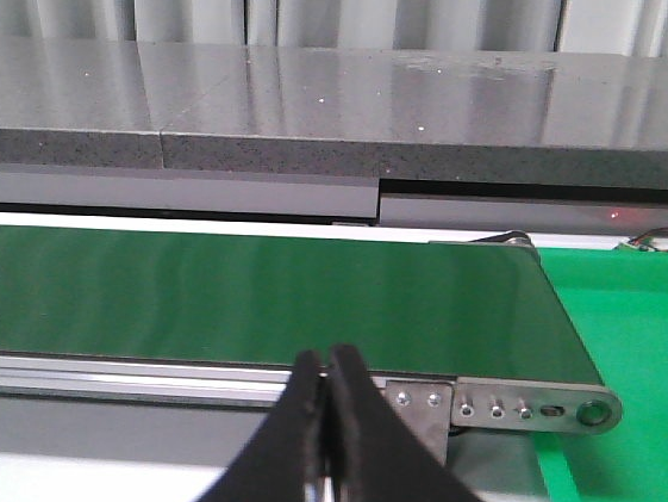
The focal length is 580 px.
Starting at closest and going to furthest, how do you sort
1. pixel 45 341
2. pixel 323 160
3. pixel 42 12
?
pixel 45 341
pixel 323 160
pixel 42 12

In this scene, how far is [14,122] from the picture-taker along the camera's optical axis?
60.2cm

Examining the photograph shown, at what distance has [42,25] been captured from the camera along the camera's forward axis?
3.834 feet

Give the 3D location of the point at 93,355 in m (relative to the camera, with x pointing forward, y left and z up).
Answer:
(0.305, 0.125, -0.054)

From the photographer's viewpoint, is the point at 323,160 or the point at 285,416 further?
the point at 323,160

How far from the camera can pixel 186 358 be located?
1.002ft

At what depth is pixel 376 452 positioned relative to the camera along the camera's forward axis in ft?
0.254

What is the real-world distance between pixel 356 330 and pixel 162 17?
1.053m

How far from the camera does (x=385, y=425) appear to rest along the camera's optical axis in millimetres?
85

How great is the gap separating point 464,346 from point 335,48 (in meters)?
1.014

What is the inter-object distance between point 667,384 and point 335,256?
23.3 cm

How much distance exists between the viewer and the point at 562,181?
57.3 cm

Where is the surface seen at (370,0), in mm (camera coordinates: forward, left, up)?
(1138, -72, 488)

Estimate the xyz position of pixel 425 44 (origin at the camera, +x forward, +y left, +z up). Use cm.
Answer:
(120.5, -18.9, 42.5)

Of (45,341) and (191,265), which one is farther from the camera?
(191,265)

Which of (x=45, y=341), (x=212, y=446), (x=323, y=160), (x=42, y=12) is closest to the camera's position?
(x=45, y=341)

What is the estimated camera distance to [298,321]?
13.28 inches

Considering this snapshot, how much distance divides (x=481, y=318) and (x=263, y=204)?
0.331 m

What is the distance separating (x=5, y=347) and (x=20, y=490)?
0.076m

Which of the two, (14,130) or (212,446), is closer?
(212,446)

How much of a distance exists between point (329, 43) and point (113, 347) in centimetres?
102.5

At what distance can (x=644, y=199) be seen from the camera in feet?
1.966

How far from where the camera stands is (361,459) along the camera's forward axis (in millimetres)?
76
